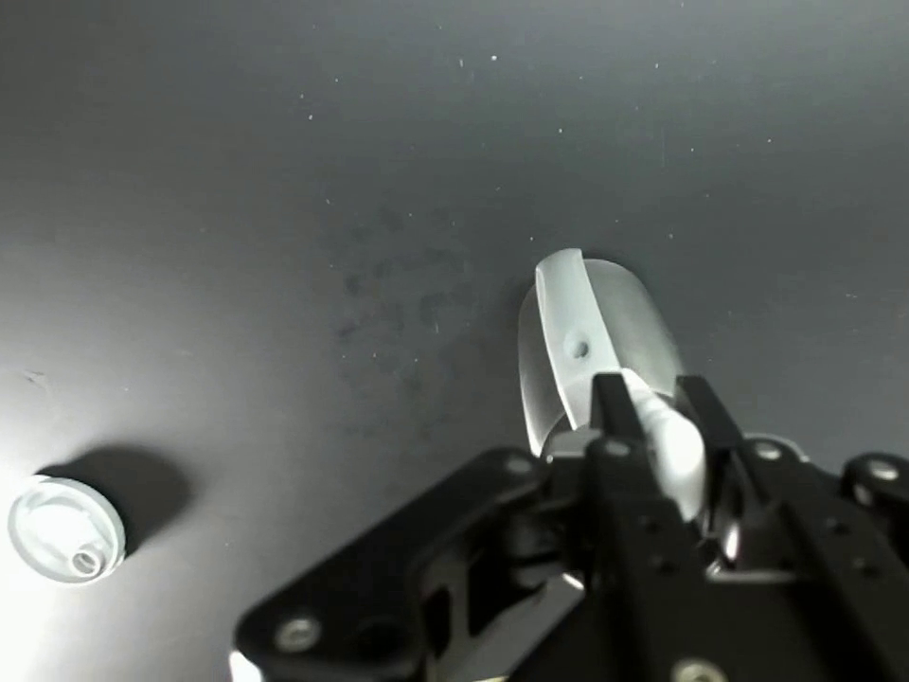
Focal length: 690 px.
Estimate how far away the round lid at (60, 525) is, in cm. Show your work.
True span ≈ 8.6 cm
Opposite edges: (21, 494), (113, 569)
Span in the image = √((113 - 21)² + (569 - 494)²) = 119 px
Distance = focal length × true span / span in the image = 690 × 8.6 / 119 = 49.9 cm
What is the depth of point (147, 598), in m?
0.567
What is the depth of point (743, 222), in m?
0.467
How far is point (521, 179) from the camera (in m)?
0.453
